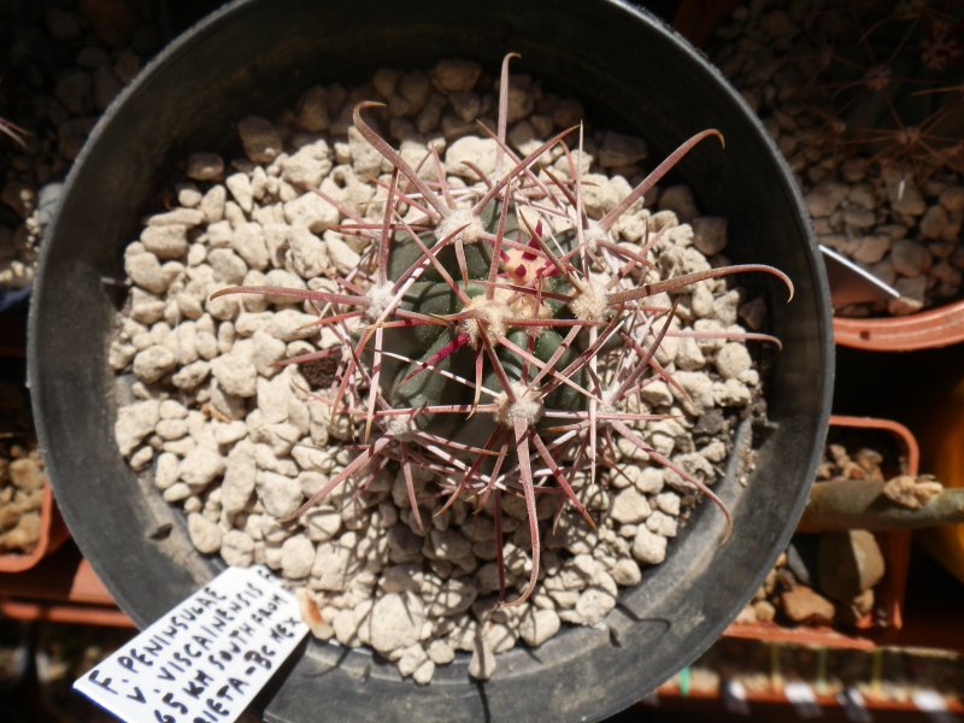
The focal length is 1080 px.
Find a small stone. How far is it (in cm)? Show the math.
Pixel: (848, 564)
Endpoints: (827, 594), (870, 533)
Size in the image = sqrt((870 - 827)^2 + (594 - 533)^2) = 75 px
Physical size ≈ 1.3 cm
Depth = focal length * physical size / size in the image = 1080 * 1.3 / 75 = 18.7 cm
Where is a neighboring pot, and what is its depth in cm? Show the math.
Pixel: (888, 542)
Endpoints: (830, 646), (900, 424)
Size in the image = sqrt((900 - 830)^2 + (646 - 424)^2) = 233 px
Physical size ≈ 4.0 cm
Depth = focal length * physical size / size in the image = 1080 * 4.0 / 233 = 18.5 cm
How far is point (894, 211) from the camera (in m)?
0.18
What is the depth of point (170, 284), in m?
0.17
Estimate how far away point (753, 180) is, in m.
0.15
